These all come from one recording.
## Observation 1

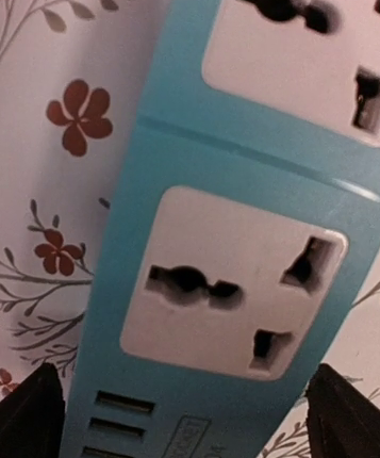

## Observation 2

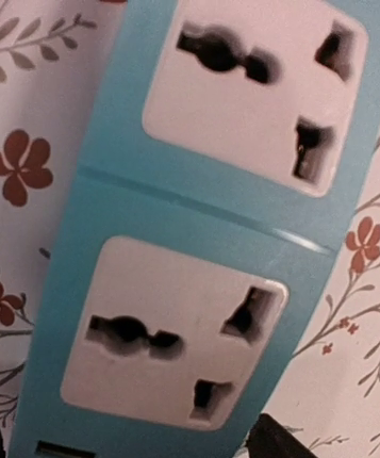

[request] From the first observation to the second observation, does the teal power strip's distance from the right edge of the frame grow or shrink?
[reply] Grow
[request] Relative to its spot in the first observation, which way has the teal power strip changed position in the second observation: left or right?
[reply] Left
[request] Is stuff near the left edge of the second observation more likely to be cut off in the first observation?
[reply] No
